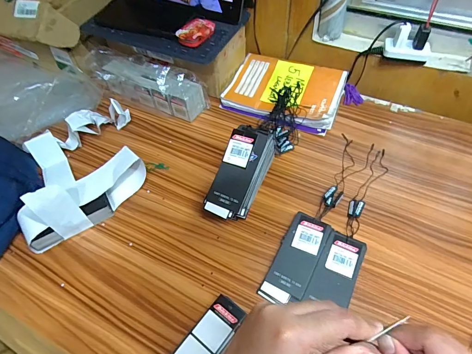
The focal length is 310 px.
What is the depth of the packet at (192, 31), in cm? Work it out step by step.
Edges: (181, 44), (211, 21)
Actual span ≈ 6.4 cm
Span in pixels = √((211 − 181)² + (44 − 21)²) = 38 px
Depth = focal length × actual span / span in pixels = 310 × 6.4 / 38 = 52.2 cm
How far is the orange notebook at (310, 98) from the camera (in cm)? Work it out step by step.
Edges: (234, 76), (339, 106)
Actual span ≈ 20.4 cm
Span in pixels = √((339 − 234)² + (106 − 76)²) = 109 px
Depth = focal length × actual span / span in pixels = 310 × 20.4 / 109 = 58.0 cm
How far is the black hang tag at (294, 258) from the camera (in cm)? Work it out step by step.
Edges: (316, 219), (274, 302)
Actual span ≈ 12.1 cm
Span in pixels = √((316 − 274)² + (302 − 219)²) = 93 px
Depth = focal length × actual span / span in pixels = 310 × 12.1 / 93 = 40.3 cm
